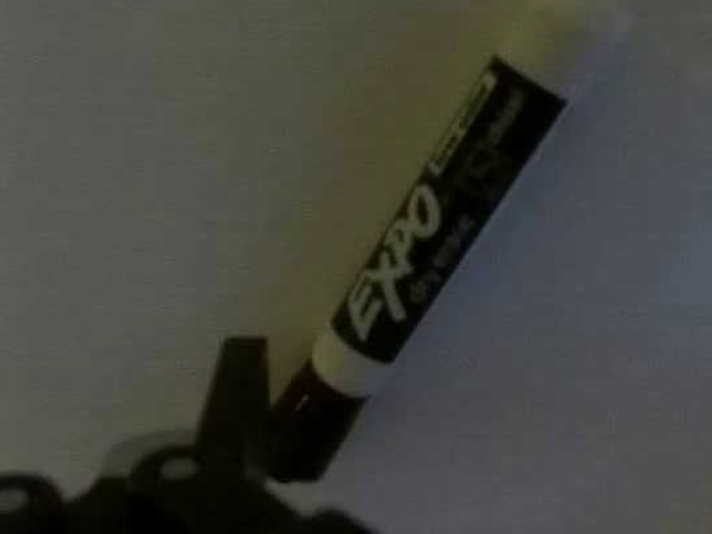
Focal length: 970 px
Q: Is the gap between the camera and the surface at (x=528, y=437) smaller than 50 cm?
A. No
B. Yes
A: B
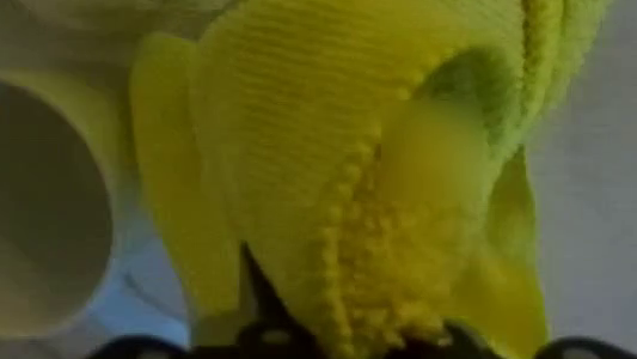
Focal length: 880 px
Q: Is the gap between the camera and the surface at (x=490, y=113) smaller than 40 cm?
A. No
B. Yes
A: B
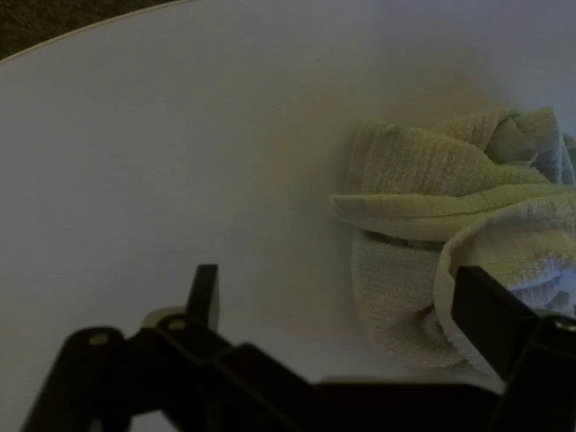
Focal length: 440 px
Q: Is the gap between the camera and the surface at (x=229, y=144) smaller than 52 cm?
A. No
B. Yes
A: B
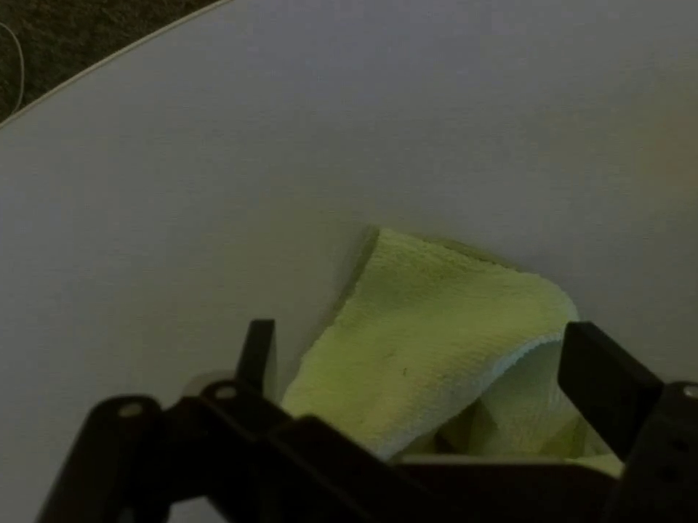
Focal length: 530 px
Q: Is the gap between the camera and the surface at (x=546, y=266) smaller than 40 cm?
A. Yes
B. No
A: A
